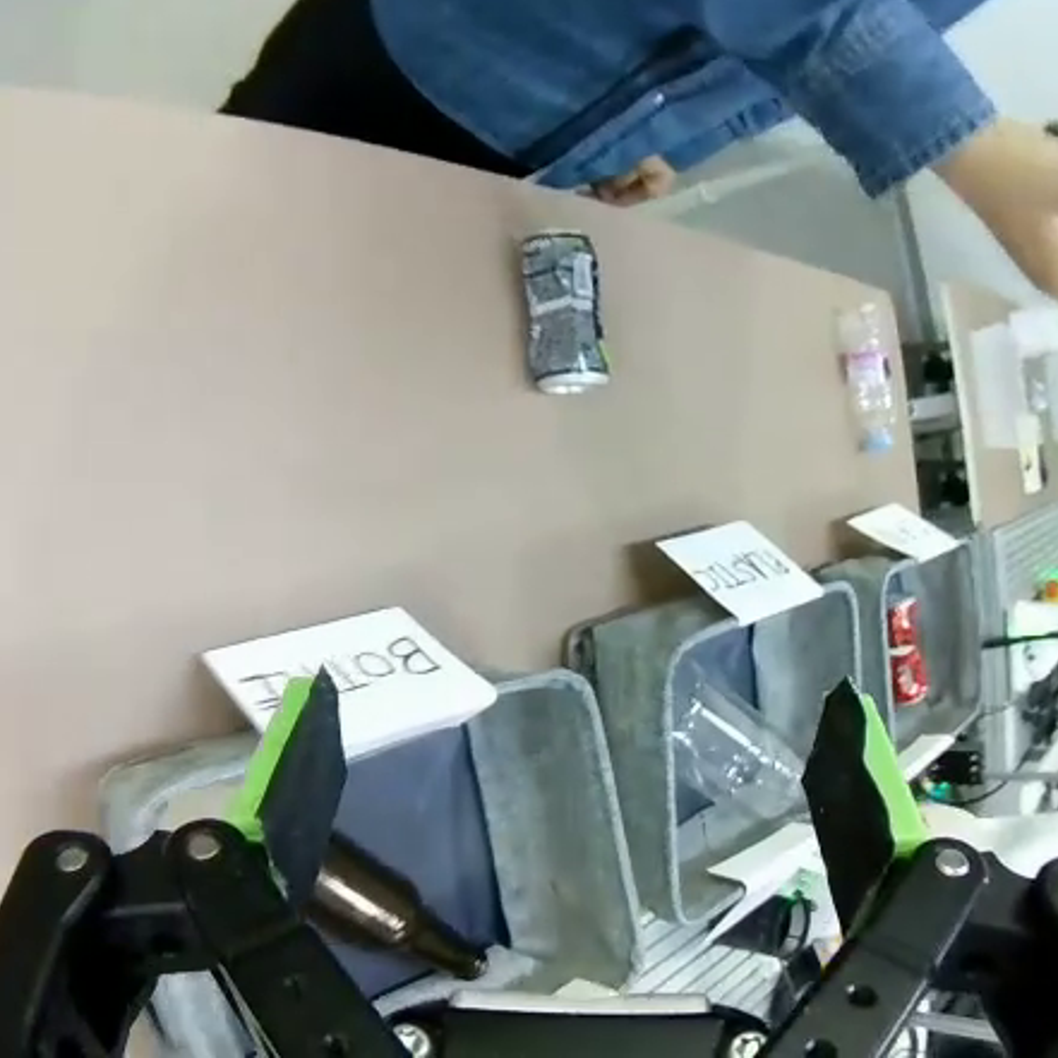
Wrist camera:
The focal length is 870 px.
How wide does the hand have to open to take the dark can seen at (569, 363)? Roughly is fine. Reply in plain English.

Width-wise, the dark can seen at (569, 363) comes in at 5cm.

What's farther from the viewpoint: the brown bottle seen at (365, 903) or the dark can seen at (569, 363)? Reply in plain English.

Comparing the brown bottle seen at (365, 903) with the dark can seen at (569, 363), the object at greater depth is the dark can.

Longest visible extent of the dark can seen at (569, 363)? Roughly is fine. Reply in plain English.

The true length of the dark can seen at (569, 363), not its pixel size, is 12cm.

